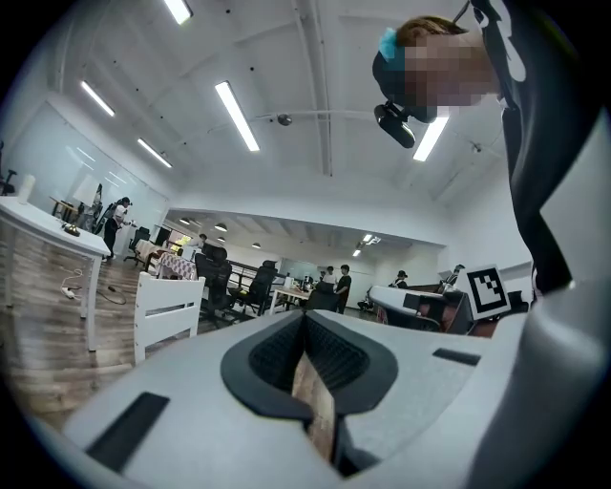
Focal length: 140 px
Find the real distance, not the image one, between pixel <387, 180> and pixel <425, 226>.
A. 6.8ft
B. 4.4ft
B.

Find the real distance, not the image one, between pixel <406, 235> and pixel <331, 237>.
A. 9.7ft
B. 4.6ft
A.

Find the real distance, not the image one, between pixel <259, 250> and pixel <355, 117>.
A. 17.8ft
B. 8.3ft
A.

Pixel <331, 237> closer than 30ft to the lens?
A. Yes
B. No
A.

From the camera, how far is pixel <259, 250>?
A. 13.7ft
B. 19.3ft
B.

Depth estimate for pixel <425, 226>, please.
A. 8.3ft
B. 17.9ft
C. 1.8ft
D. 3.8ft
A.

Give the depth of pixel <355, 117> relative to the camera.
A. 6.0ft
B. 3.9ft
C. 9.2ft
A.

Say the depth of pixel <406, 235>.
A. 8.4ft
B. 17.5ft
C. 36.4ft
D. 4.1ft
A.

